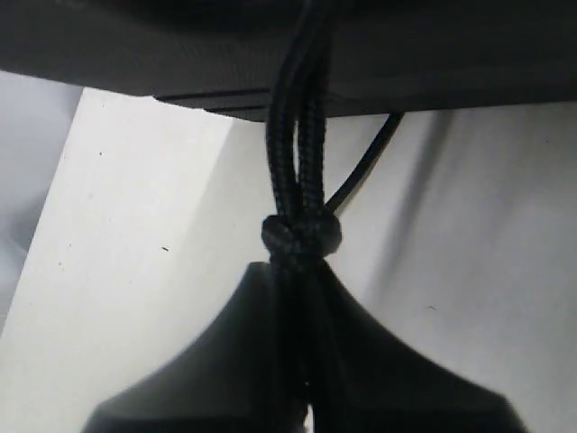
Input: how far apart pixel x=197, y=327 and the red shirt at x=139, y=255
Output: No red shirt in view, so I can't say.
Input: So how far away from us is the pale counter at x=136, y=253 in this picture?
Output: 31.7 centimeters.
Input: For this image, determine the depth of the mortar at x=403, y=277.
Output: I can't tell, because I don't see any mortar.
